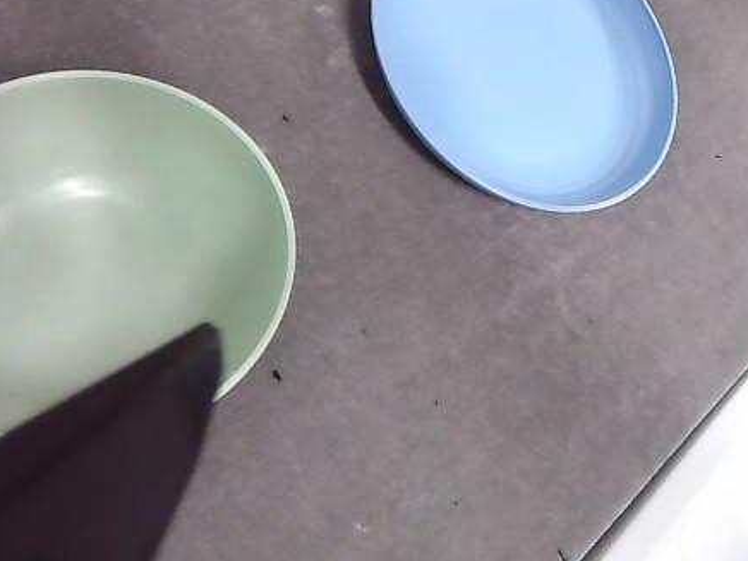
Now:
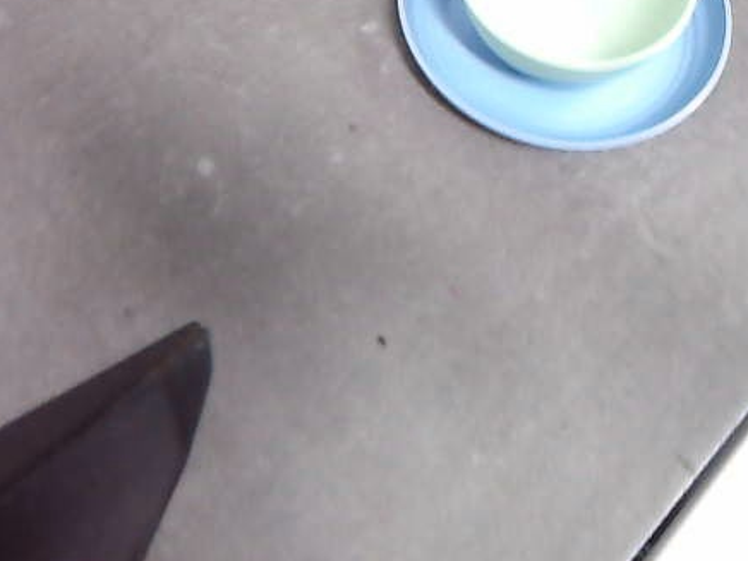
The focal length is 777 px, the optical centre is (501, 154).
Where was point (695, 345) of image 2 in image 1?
[591, 433]
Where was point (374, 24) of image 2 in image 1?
[330, 9]
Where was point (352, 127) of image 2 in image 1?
[285, 118]
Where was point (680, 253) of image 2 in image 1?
[590, 333]
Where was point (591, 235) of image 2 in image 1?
[512, 298]
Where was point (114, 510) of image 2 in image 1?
on the gripper
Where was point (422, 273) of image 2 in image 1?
[336, 304]
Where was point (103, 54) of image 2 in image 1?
out of view
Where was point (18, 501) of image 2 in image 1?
on the gripper
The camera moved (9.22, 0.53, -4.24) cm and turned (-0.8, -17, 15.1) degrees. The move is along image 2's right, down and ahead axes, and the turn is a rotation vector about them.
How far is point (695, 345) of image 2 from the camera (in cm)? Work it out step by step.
Match in image 1: (591, 433)
Lens distortion: small
Corrected for the turn = (591, 433) rotated by (0.8, 17, -15.1) degrees = (915, 379)
Shift in x = 915 - 695 = 220 px
Pixels from centre = 915 - 501 = 414 px
Depth = (focal length × move right - pixels from centre × move ahead) / shift = (777 × 9.22 - 414 × (-4.24)) / 220 = (7163.94 - (-1755.36)) / 220 = 8919.3 / 220 = 40.5 cm
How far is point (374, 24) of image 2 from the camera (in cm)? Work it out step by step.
Match in image 1: (330, 9)
Lens distortion: small
Corrected for the turn = (330, 9) rotated by (0.8, 17, -15.1) degrees = (528, 20)
Shift in x = 528 - 374 = 154 px
Pixels from centre = 528 - 501 = 27 px
Depth = (focal length × move right - pixels from centre × move ahead) / shift = (777 × 9.22 - 27 × (-4.24)) / 154 = (7163.94 - (-114.48)) / 154 = 7278.42 / 154 = 47.3 cm
